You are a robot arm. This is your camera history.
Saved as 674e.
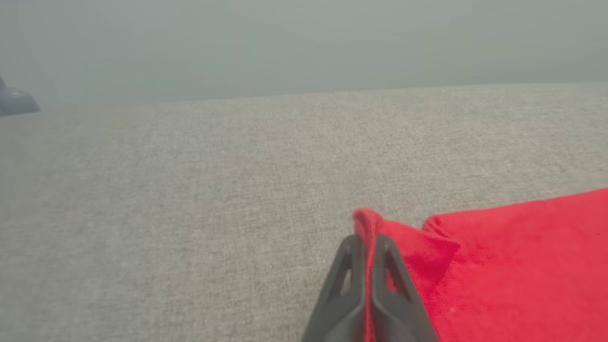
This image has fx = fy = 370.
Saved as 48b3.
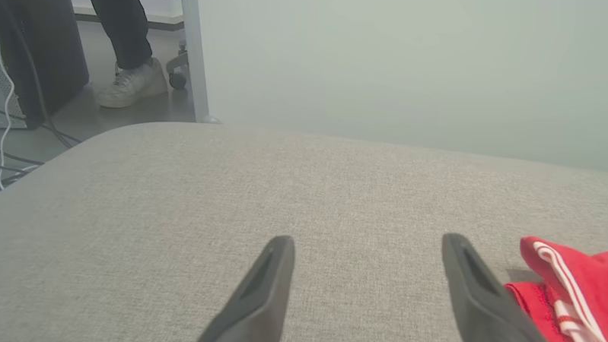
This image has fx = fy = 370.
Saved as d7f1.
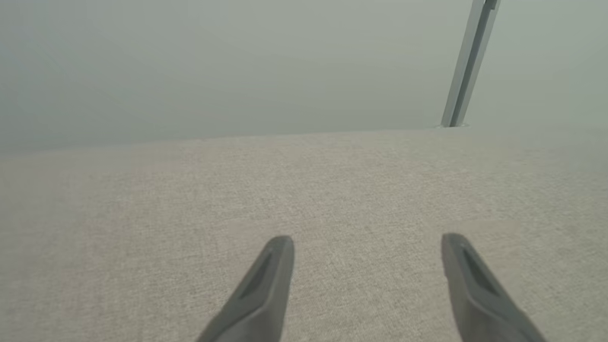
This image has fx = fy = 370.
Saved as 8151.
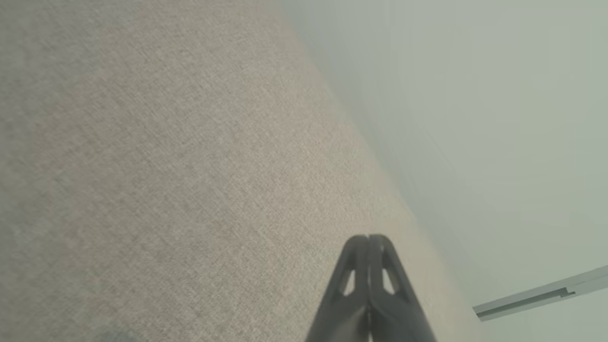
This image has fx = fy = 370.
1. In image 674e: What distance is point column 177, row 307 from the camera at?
about 0.124 m
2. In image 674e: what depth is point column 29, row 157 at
about 0.203 m
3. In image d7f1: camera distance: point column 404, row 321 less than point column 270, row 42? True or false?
true
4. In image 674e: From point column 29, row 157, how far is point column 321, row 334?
about 0.193 m
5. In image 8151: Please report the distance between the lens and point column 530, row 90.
about 0.588 m
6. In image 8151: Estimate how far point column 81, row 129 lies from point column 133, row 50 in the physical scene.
about 0.060 m
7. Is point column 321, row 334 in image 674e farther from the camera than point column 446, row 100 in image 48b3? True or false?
false
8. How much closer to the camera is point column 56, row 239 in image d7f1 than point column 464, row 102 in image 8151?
0.417 m
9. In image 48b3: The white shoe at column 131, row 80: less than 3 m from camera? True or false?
true
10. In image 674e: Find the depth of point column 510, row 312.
about 0.106 m
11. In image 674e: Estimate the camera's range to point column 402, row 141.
about 0.197 m
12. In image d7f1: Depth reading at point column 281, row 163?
about 0.301 m
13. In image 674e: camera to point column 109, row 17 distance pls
about 0.452 m
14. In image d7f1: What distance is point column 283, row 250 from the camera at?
about 0.098 m
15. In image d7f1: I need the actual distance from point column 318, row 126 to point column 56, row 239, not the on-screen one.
about 0.497 m
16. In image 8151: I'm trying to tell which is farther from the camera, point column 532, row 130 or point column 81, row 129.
point column 532, row 130
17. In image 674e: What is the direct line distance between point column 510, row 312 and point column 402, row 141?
about 0.110 m
